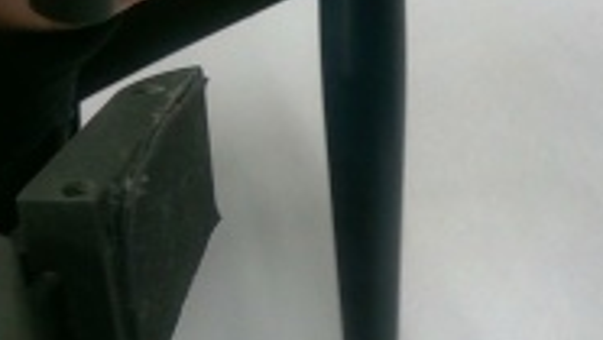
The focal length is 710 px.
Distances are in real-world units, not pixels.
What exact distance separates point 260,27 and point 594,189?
267 millimetres

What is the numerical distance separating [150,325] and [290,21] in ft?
1.24

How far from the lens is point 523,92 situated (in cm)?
30.0

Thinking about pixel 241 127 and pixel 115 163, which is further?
pixel 241 127

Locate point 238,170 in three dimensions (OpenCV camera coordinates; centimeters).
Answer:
(-2.9, 0.0, 34.5)

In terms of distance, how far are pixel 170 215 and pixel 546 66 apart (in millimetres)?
256

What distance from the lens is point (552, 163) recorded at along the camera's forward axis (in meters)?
0.26

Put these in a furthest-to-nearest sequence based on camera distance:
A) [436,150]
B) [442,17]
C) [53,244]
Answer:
[442,17] > [436,150] > [53,244]

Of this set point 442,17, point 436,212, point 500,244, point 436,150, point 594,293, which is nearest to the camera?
point 594,293

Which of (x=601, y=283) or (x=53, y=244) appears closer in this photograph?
(x=53, y=244)

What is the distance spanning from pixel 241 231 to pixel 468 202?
0.10 meters

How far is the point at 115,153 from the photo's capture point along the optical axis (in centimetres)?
8.5

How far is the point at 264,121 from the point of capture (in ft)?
1.21

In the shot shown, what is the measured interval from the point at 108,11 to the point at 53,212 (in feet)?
0.47

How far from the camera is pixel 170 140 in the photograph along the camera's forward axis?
0.09m

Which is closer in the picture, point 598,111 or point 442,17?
point 598,111

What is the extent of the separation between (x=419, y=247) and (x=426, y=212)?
18 mm

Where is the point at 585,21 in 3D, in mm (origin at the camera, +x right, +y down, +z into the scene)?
(135, -71, 320)

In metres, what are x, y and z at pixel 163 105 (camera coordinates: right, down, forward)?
(-0.018, -0.009, 0.098)

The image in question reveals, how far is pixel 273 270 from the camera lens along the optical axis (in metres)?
0.28

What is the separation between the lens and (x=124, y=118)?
95mm

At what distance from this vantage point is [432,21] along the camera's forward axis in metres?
0.38

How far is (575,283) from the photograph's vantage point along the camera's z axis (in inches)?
8.61
